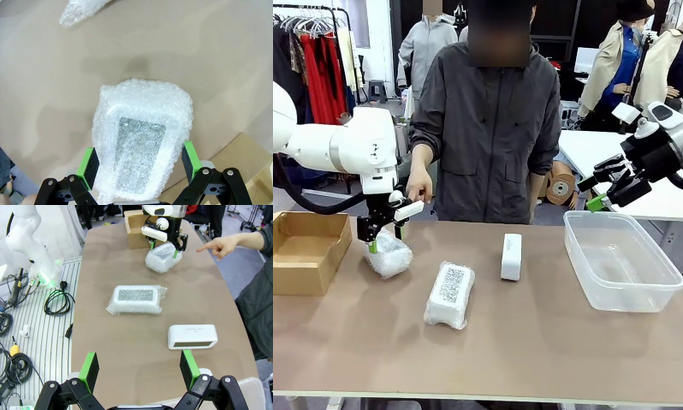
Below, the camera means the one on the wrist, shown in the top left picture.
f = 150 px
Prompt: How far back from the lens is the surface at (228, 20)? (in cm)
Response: That's 17.0 cm.

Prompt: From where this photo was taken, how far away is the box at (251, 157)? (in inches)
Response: Close to 6.6 in.

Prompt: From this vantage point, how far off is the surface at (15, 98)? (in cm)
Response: That's 18.6 cm.

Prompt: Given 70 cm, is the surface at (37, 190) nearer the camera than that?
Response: No.

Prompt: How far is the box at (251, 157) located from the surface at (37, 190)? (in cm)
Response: Around 210.5 cm, point to point.

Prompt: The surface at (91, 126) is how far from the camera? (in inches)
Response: Its depth is about 8.0 in.

